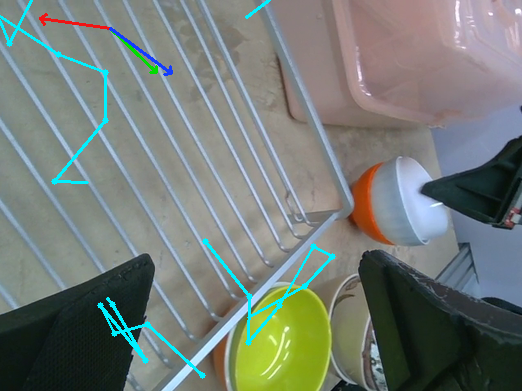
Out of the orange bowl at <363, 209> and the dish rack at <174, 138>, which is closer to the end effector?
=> The dish rack
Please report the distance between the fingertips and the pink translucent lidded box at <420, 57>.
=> 26.0 cm
